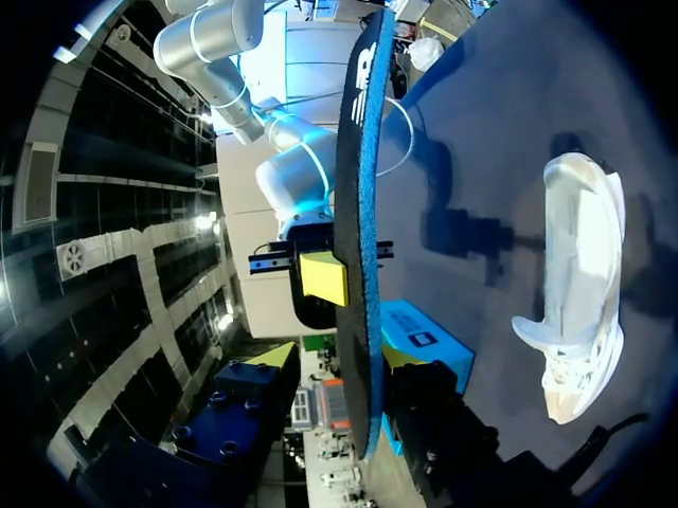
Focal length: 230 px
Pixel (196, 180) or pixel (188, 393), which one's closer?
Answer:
pixel (188, 393)
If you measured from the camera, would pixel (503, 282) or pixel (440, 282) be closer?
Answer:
pixel (503, 282)
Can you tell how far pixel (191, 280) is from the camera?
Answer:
roughly 6.6m
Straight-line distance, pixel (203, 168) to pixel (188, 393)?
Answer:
roughly 7.9m
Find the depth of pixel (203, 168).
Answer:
roughly 6.7m
